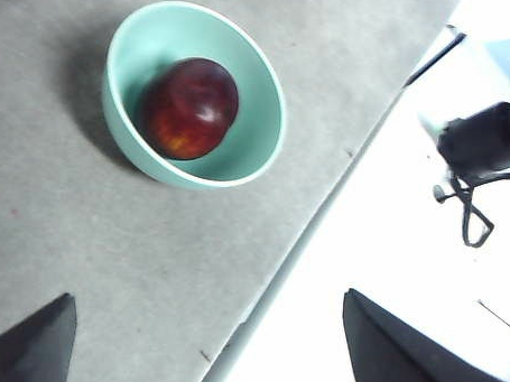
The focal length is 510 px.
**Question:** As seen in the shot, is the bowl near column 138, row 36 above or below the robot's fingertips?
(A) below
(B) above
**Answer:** B

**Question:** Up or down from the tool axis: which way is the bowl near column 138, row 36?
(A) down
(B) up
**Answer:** B

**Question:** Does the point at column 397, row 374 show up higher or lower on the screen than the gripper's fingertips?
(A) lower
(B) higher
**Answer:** A

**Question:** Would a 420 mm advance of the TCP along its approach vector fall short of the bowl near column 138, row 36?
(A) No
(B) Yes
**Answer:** A

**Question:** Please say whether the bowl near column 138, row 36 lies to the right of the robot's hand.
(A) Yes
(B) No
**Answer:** B

